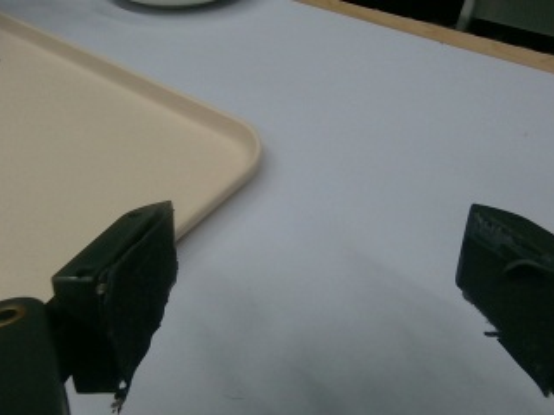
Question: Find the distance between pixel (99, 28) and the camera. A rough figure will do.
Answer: From the look of it, pixel (99, 28) is 35 cm from the camera.

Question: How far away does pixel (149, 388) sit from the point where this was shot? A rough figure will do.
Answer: Pixel (149, 388) is at a depth of 14 cm.

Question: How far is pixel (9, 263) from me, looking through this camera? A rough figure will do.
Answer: The depth of pixel (9, 263) is 17 cm.

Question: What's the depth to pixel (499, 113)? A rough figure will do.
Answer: Pixel (499, 113) has a depth from the camera of 27 cm.

